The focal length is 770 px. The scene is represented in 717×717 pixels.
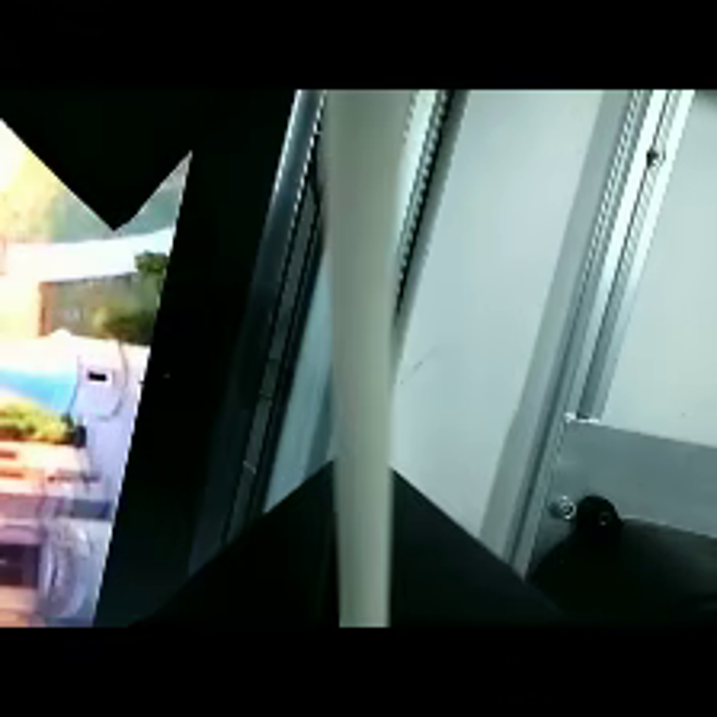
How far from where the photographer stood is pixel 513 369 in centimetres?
34.3

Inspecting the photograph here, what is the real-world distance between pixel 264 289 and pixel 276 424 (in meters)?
0.058

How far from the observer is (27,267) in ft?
0.955

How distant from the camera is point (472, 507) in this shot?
1.152 feet

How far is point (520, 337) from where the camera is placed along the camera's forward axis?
34.1 centimetres

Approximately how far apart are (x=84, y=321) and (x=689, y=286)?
261 mm

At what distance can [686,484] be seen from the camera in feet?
1.145

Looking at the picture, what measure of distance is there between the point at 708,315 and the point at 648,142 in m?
0.084

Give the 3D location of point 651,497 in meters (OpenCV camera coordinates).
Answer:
(0.143, 0.057, 0.347)

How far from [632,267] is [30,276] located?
9.84 inches

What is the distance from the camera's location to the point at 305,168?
1.012 feet

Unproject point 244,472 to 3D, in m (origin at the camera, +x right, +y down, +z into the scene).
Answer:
(-0.038, 0.043, 0.329)

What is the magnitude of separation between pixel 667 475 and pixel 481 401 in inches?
3.59

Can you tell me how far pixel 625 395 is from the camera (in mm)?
349

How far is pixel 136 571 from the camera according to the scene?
326mm

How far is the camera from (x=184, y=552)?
1.084 ft

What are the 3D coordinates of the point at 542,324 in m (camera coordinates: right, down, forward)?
(0.093, -0.020, 0.342)

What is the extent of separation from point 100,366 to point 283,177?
0.104 m
